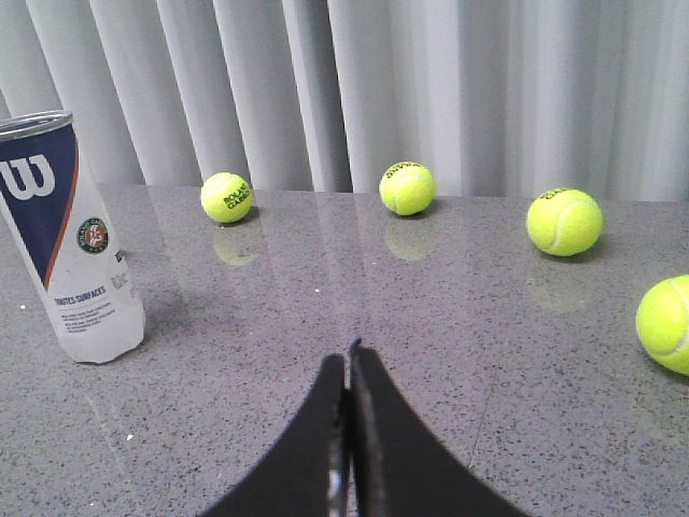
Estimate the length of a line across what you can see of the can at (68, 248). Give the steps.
Actual size ≈ 21.2 cm
Endpoints: (19, 117), (110, 360)
Apparent size = √((110 - 19)² + (360 - 117)²) = 259 px
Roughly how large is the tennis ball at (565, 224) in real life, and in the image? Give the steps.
Actual size ≈ 6.3 cm
Endpoints: (565, 189), (565, 255)
Apparent size = 255 - 189 = 66 px
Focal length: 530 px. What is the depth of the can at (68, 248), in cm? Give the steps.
Depth = focal length × actual size / apparent size = 530 × 21.2 / 259 = 43.4 cm
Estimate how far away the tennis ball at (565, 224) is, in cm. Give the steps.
Depth = focal length × actual size / apparent size = 530 × 6.3 / 66 = 50.6 cm
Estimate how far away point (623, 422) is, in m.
0.337
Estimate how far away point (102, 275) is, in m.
0.442
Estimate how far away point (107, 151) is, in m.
0.991
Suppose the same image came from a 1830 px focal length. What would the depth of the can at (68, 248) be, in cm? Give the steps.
Depth = focal length × actual size / apparent size = 1830 × 21.2 / 259 = 149.8 cm
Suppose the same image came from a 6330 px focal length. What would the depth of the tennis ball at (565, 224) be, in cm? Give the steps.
Depth = focal length × actual size / apparent size = 6330 × 6.3 / 66 = 604.2 cm
